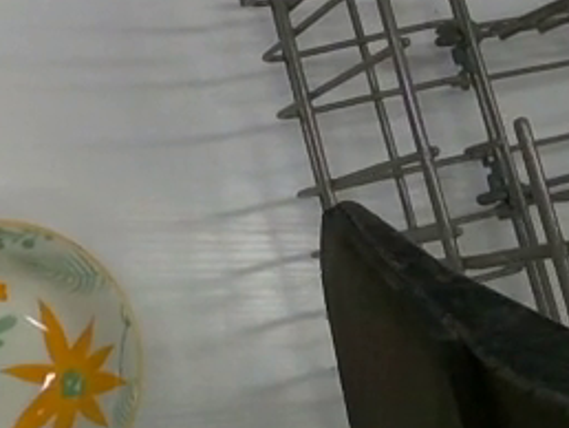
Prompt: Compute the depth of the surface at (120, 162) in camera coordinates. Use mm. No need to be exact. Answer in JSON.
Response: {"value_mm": 423}

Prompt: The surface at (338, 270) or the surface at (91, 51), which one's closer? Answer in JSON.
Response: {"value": "surface at (338, 270)"}

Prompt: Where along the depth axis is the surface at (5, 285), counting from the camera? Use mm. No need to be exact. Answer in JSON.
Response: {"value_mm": 384}

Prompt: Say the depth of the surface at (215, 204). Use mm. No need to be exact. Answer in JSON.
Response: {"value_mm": 438}

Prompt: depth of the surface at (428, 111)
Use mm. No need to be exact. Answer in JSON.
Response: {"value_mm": 469}

